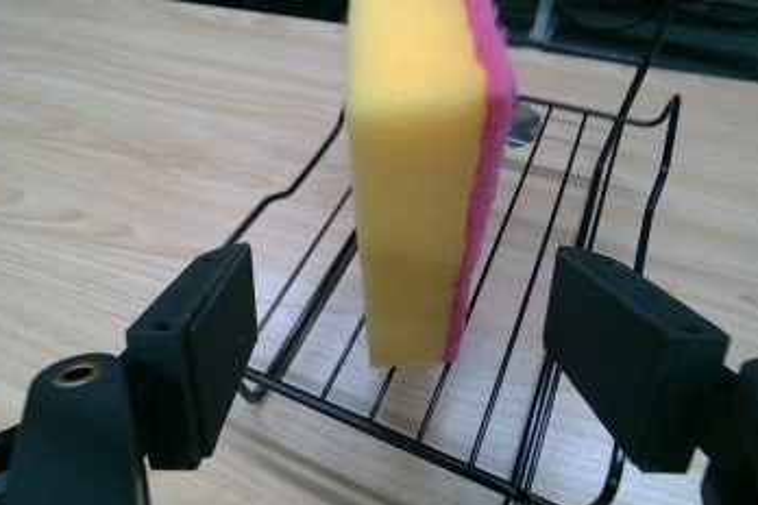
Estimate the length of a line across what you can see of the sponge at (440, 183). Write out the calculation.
Actual size ~ 2.9 cm
Edges: (353, 183), (497, 183)
Apparent size = 497 - 353 = 144 px
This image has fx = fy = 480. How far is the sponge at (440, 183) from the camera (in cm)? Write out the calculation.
Depth = focal length * actual size / apparent size = 480 * 2.9 / 144 = 9.7 cm
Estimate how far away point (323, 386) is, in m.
0.202
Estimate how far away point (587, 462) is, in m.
0.176
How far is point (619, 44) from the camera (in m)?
1.456
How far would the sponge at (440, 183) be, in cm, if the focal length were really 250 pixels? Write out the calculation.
Depth = focal length * actual size / apparent size = 250 * 2.9 / 144 = 5.0 cm
